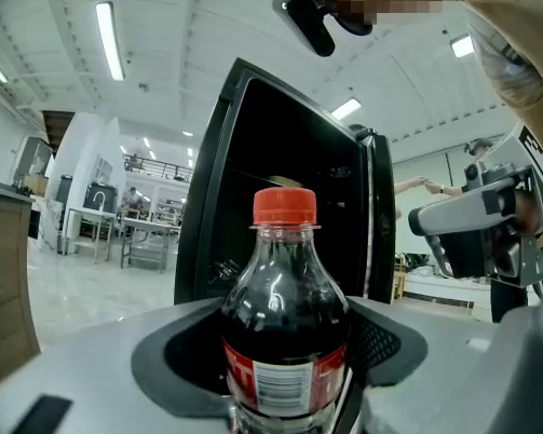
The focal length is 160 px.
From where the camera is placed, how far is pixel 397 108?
1.964 m

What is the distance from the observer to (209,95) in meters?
2.416

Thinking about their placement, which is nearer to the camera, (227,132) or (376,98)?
(227,132)

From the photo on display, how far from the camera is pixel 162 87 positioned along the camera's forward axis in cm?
210.6

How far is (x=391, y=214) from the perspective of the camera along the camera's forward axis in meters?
0.338

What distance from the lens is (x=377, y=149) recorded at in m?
0.368

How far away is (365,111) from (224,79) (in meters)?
2.412

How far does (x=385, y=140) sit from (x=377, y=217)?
0.225m

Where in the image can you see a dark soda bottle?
(287, 338)

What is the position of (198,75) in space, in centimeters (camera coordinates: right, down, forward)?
(-119.8, -222.0, 198.0)

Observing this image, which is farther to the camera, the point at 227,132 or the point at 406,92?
the point at 406,92

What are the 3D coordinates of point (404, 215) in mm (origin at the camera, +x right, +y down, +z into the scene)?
(2769, -30, 2789)

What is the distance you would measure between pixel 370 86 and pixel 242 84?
2.720m

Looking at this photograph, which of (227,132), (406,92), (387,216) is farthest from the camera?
(406,92)

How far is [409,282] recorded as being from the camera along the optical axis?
232.1 cm

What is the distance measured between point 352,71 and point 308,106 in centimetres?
237.7

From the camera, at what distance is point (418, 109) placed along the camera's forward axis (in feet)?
5.947

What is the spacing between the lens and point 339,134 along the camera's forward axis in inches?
14.36
